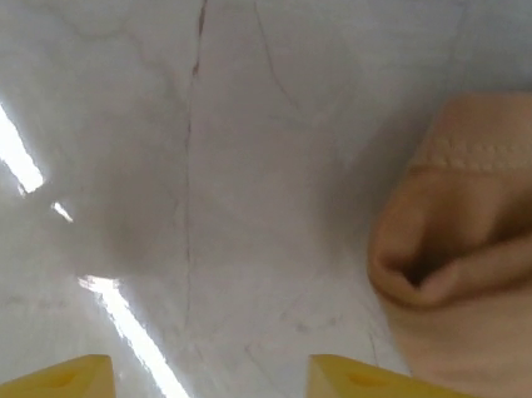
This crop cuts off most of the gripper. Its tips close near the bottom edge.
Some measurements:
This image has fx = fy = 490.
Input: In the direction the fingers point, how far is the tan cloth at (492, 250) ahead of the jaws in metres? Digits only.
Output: 0.012
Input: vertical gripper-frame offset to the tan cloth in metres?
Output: up 0.021
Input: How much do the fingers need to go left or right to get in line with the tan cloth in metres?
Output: right 0.055
